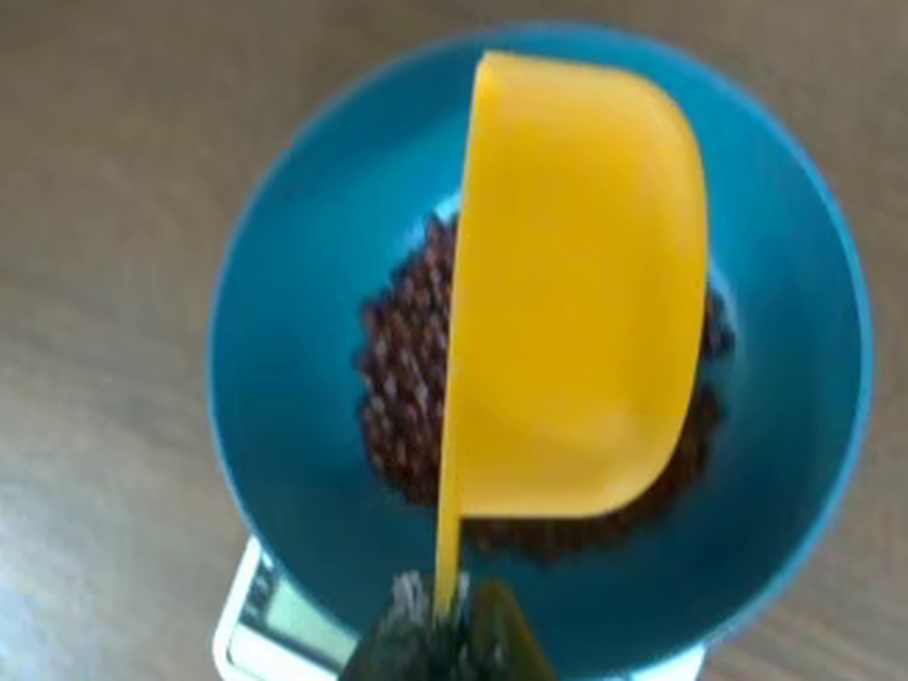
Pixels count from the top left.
Depth reading at the scale @ (x=286, y=646) (meters)? Just the number. -> 0.313
How do the yellow scoop @ (x=576, y=280) and the bowl @ (x=646, y=598) compare, which is closer to the camera? -> yellow scoop
will need to grip the yellow scoop @ (x=576, y=280), how wide is it
Give it in meters. Just the number. -> 0.028
